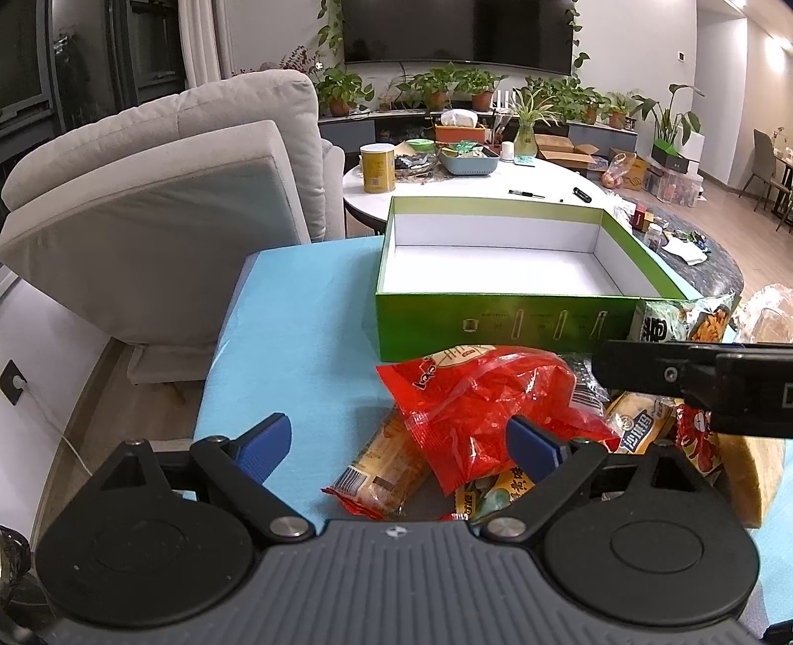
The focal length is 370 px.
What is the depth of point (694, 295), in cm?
36.6
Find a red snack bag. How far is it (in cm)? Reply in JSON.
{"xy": [458, 397], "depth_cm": 20.0}
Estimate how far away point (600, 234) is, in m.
0.416
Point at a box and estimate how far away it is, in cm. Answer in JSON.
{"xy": [469, 269], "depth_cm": 40.4}
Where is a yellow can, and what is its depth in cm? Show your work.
Location: (375, 155)
Edge pixels: (361, 168), (394, 168)
Apparent size = 394 − 361 = 33 px
Actual size ≈ 7.9 cm
Depth = focal length × actual size ÷ apparent size = 370 × 7.9 ÷ 33 = 88.6 cm
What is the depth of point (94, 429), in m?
0.821
